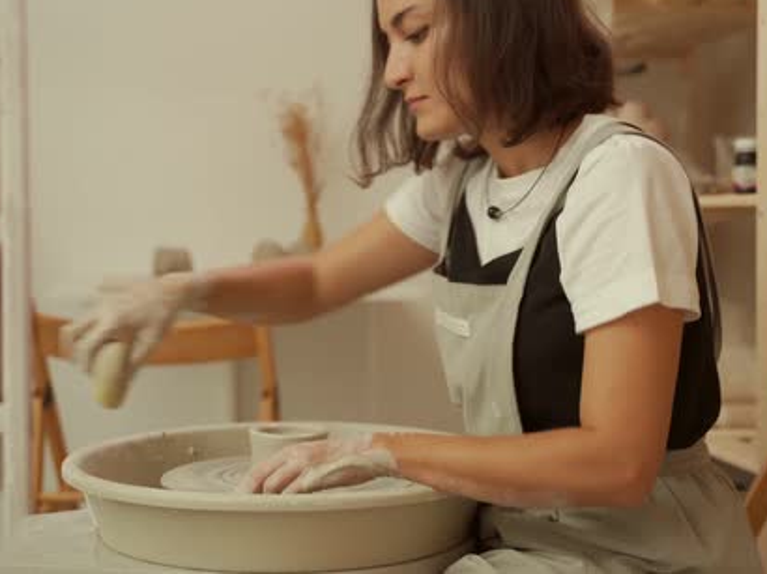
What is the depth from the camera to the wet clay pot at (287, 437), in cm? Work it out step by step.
Opposite edges: (250, 457), (327, 430)
True span across the line of sight ≈ 8.4 cm
Span in the image = √((327 − 250)² + (457 − 430)²) = 82 px
Focal length ≈ 1140 px
Depth = focal length × true span ÷ span in the image = 1140 × 8.4 ÷ 82 = 116.8 cm
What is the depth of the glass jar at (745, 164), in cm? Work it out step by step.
Opposite edges: (743, 136), (743, 192)
True span across the line of sight ≈ 9.8 cm
Span in the image = 192 − 136 = 56 px
Depth = focal length × true span ÷ span in the image = 1140 × 9.8 ÷ 56 = 199.5 cm
